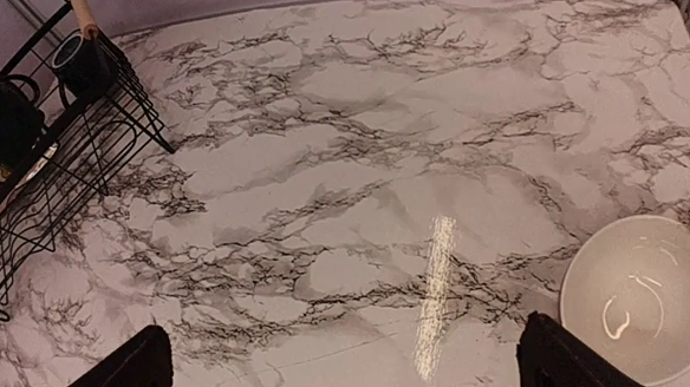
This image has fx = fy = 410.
[request] If x were measured rightward from the left edge, which of the handle located at <90, 30> and the image centre would have the higher x, the object or the centre?
[reply] the centre
[request] If the image centre were the origin and the x-axis pointed left, would the small bowl located at <640, 301>'s x value be positive or negative?
[reply] negative
